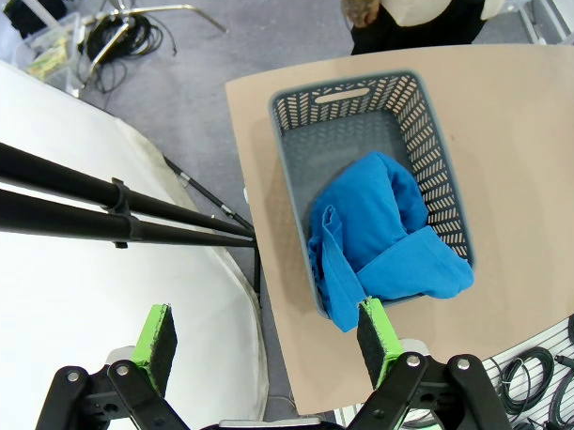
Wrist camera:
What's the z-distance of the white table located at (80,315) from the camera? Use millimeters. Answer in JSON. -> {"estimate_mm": 485}
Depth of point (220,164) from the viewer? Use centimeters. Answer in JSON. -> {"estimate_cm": 147.7}
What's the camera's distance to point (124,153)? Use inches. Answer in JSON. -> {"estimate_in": 50.8}
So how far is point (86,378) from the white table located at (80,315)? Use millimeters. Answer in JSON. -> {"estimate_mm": 504}
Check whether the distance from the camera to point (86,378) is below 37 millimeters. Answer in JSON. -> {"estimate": false}
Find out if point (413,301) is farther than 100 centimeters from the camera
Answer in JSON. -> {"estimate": false}
